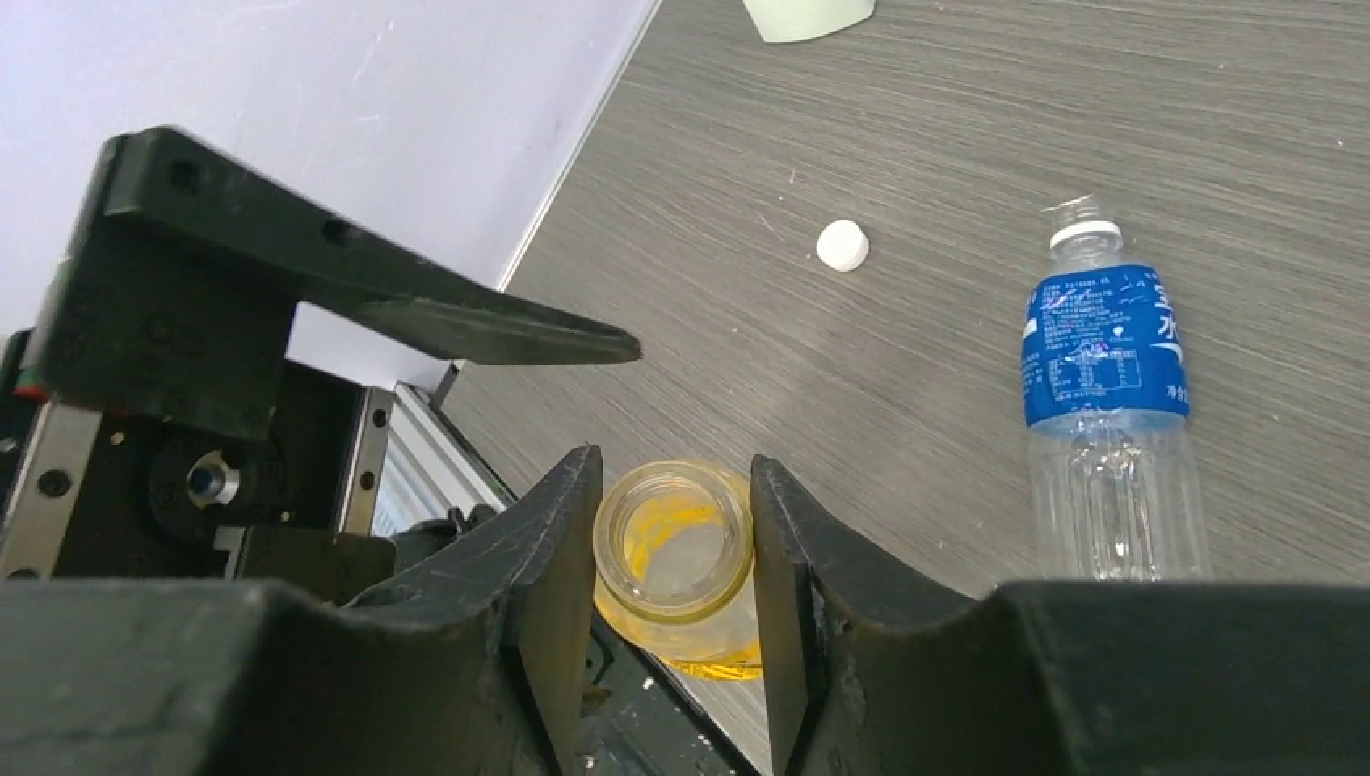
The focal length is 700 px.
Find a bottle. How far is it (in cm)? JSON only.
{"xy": [1105, 388], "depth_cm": 30.3}
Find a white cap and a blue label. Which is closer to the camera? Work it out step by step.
White cap: at (844, 246), depth ≈ 45.1 cm
Blue label: at (1101, 335), depth ≈ 31.0 cm
Depths: 31.0 < 45.1
Answer: blue label
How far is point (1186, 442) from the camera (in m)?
0.301
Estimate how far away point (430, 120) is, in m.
0.630
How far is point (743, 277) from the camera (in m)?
0.510
